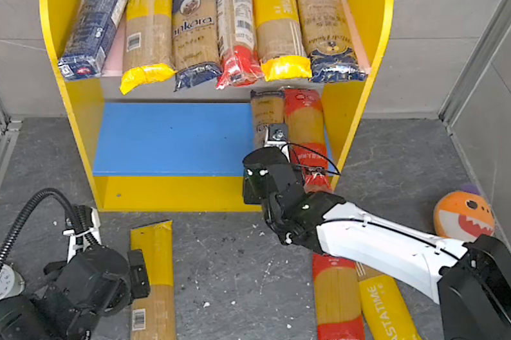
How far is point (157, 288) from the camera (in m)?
0.903
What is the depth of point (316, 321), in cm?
88.3
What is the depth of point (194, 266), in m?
0.964
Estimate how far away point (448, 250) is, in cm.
51.3
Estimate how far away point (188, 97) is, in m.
1.229
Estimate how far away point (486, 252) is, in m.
0.494
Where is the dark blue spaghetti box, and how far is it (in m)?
(94, 14), 0.751 m
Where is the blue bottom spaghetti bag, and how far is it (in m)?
(333, 55), 0.701 m
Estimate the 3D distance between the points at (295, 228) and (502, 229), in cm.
70.6
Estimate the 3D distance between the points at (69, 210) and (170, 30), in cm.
35.3
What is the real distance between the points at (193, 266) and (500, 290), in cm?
57.0
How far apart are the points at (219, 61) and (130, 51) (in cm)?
14.0
